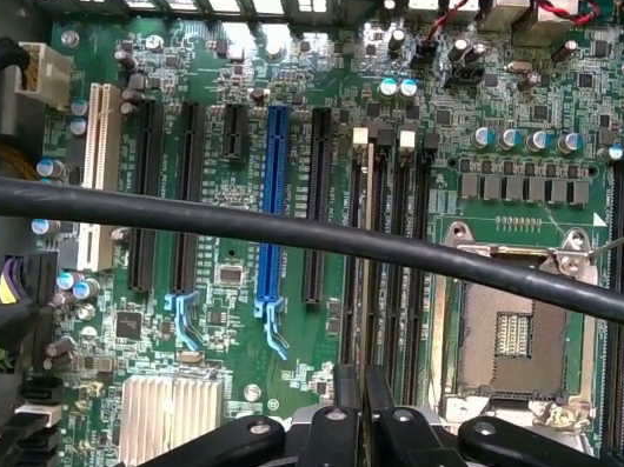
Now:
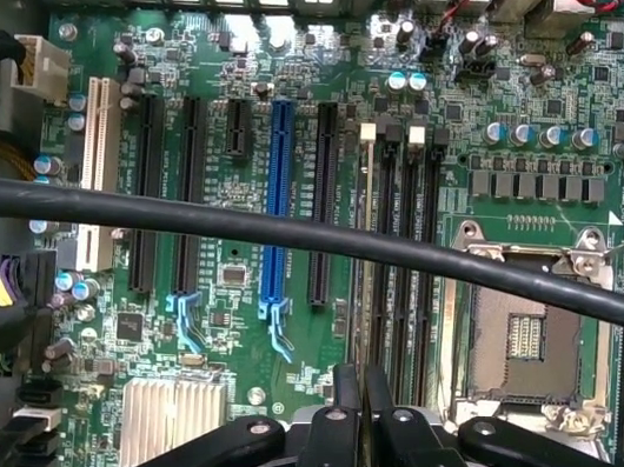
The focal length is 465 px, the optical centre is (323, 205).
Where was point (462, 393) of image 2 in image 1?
[451, 389]
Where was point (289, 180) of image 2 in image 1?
[284, 183]
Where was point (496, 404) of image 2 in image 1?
[485, 400]
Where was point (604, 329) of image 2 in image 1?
[589, 327]
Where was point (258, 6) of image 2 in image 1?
[254, 14]
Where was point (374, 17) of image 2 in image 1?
[367, 25]
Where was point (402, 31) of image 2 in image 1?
[393, 39]
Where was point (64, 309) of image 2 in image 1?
[65, 308]
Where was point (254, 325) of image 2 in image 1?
[250, 323]
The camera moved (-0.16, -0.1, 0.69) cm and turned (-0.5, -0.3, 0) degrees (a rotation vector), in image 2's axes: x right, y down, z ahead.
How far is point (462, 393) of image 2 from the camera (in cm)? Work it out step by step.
Same point in image 1: (451, 389)
Lens distortion: small
Without the rotation = (451, 389) rotated by (0.5, 0.3, 0) degrees = (453, 385)
Disparity in x = 453 − 462 = -9 px, too small to triangulate
Depth ≈ 21.0 cm
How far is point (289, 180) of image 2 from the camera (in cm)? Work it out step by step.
Same point in image 1: (284, 183)
Lens distortion: small
Without the rotation = (284, 183) rotated by (0.5, 0.3, 0) degrees = (286, 179)
Disparity in x = 286 − 289 = -3 px, too small to triangulate
Depth ≈ 21.2 cm
